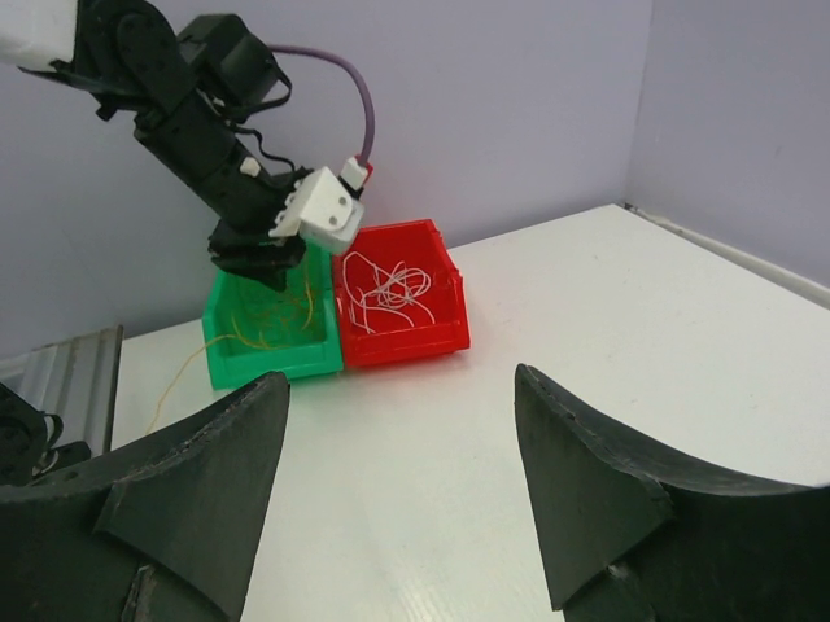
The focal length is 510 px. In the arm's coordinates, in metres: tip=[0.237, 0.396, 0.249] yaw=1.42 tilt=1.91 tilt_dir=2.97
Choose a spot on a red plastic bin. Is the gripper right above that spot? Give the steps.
Red plastic bin: pixel (415, 305)
Spot straight below the gripper: below the picture
Error right in the picture ≈ -0.011 m
Error up in the picture ≈ 0.370 m
Picture right, in the arm's axes = (cos(yaw), sin(yaw)) = (cos(1.42), sin(1.42)) = (0.150, 0.989)
Picture up, in the arm's axes = (-sin(yaw), cos(yaw)) = (-0.989, 0.150)
Move = error right × picture right + error up × picture up = -0.011 × (0.150, 0.989) + 0.370 × (-0.989, 0.150) = (-0.368, 0.045) m
Target = tip + move = (0.237, 0.396) + (-0.368, 0.045) = (-0.131, 0.441) m
Distance to move = √((-0.368)² + 0.045²) = 0.371 m
Lined up (within 0.02 m)? 0.371 ≥ 0.02, so no
